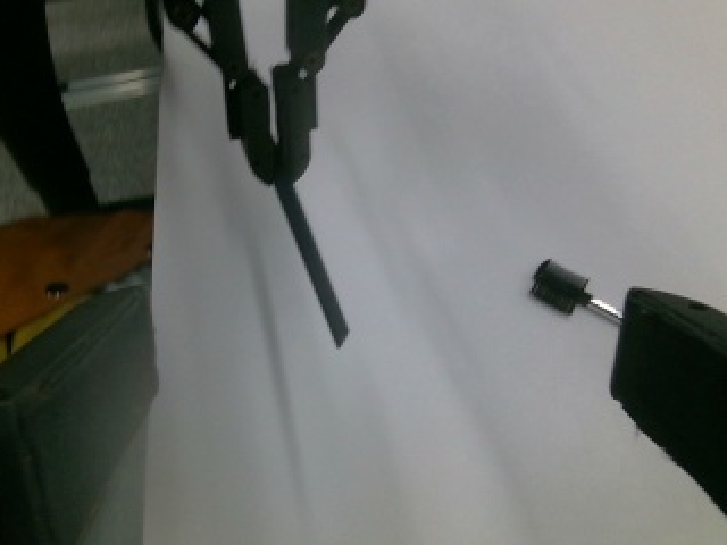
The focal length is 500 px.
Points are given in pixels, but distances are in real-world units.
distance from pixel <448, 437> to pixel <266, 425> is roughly 3.3 inches
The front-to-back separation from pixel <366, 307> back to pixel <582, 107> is 2.7 inches.
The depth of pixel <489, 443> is 9.0 inches.
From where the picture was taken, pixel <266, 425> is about 9.1 inches away.
